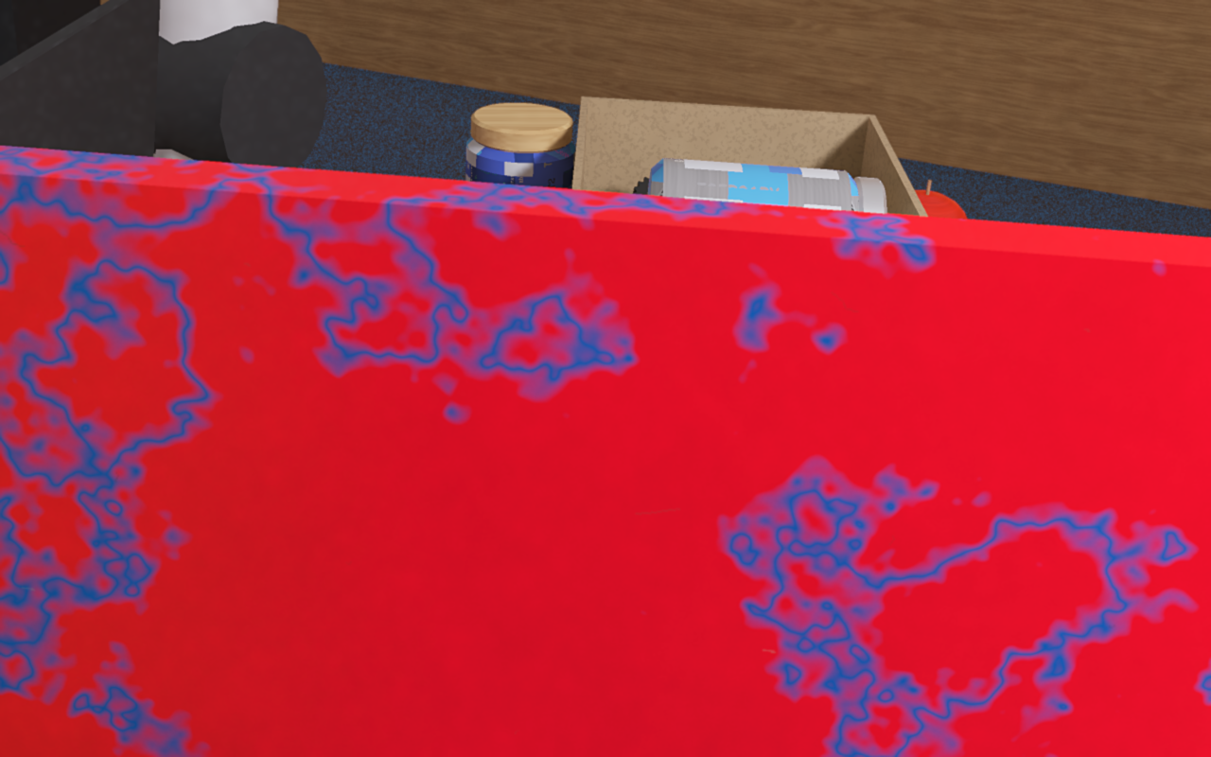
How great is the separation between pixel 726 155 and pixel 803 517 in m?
0.673

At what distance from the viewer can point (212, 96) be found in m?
0.918

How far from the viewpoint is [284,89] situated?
96.1cm

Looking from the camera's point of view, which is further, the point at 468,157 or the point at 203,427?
the point at 468,157

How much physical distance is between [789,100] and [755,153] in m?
2.758

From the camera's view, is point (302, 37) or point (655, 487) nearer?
point (655, 487)

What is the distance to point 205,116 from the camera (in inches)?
36.32

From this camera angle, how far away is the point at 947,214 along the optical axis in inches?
40.53

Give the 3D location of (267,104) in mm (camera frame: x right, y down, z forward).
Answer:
(-216, -175, 951)

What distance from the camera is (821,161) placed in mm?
1025

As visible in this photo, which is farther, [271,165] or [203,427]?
[271,165]

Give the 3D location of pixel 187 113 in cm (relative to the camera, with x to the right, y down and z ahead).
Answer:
(-26.0, -16.5, 92.9)

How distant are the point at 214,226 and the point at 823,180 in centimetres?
50.4

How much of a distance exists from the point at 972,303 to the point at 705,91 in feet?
11.483

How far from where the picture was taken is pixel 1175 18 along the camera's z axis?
10.879 feet

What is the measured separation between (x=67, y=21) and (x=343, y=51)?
1009 millimetres

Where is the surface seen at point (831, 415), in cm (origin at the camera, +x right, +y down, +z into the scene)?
(5.5, 0.9, 36.5)

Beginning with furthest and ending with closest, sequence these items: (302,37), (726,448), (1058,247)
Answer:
(302,37)
(726,448)
(1058,247)

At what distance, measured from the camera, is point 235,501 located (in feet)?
1.267

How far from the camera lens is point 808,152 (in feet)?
3.353

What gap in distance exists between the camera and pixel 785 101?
3710 mm

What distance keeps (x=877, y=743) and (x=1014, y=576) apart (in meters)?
0.063

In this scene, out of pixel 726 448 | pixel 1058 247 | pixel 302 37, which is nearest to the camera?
pixel 1058 247
